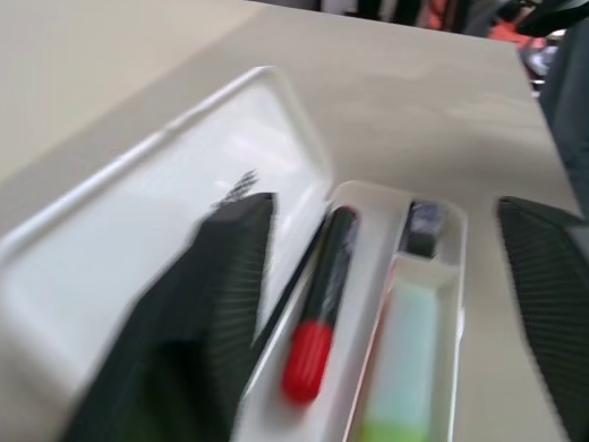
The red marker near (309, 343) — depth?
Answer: ~18.5 centimeters
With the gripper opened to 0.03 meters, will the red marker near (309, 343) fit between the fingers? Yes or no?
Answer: yes
